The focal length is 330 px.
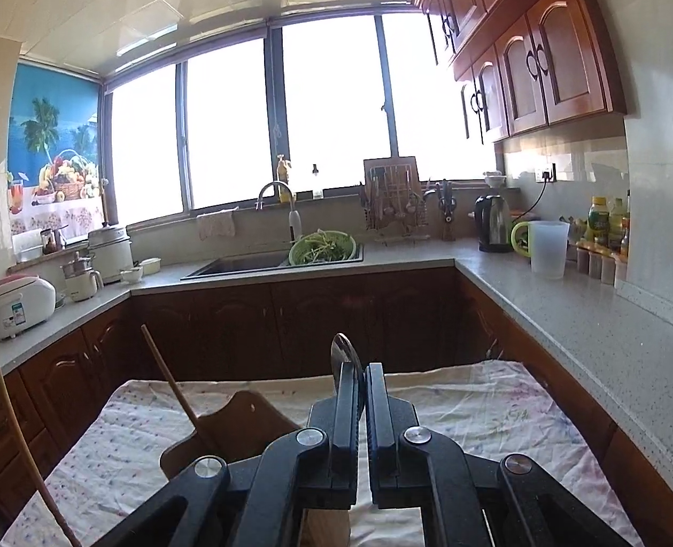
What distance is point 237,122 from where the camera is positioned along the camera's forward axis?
1.858 meters

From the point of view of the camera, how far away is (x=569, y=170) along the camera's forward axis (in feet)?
3.571

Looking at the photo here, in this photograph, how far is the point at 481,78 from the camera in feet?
4.029

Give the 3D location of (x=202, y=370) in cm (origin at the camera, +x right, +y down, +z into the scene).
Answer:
(-62.7, 44.3, 139.2)

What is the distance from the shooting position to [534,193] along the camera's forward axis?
143.4 cm

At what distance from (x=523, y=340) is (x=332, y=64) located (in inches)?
73.25

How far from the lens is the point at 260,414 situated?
0.248m

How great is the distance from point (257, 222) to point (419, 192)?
0.877 m

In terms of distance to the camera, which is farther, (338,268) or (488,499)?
(338,268)

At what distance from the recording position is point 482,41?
3.291 feet

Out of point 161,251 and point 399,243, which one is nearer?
point 399,243

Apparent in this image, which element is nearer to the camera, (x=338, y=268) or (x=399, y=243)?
(x=338, y=268)

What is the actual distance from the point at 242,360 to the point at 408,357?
2.312 ft

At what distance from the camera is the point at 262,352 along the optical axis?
1.343m

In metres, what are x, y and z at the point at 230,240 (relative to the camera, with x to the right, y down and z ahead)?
(-0.605, -0.187, 1.801)

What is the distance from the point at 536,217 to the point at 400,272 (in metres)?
0.838

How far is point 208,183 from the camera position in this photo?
1.964 m

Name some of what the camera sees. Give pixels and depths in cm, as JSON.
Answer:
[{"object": "metal spoon", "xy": [345, 353], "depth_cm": 12.6}]
